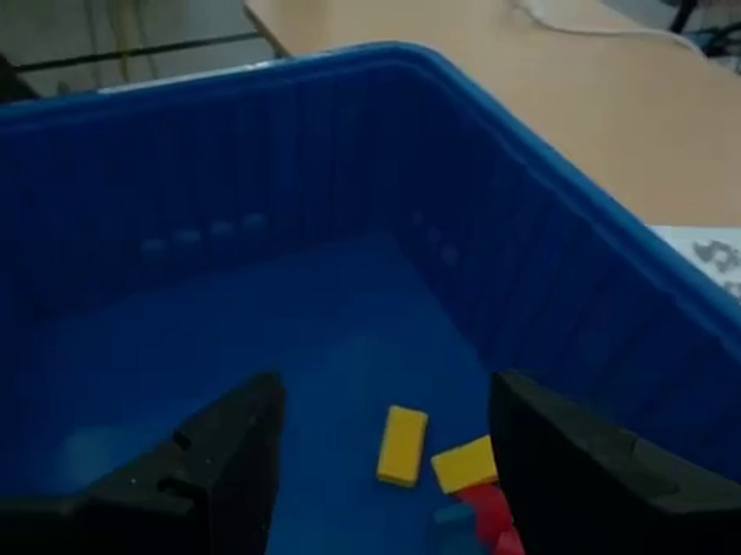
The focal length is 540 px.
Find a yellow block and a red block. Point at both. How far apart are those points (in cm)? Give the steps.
Yellow block: pixel (404, 424), depth ≈ 43.5 cm
Red block: pixel (482, 496), depth ≈ 40.3 cm
Difference across the image ≈ 7.1 cm
Depth difference = 43.5 - 40.3 = 3.2 cm
Total distance = √(difference across the image² + depth difference²) = √(7.1² + 3.2²) = 7.8 cm
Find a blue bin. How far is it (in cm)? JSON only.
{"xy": [301, 216], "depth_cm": 54.2}
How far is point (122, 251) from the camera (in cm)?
48.3
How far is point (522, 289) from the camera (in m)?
0.411
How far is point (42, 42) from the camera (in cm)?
241.9
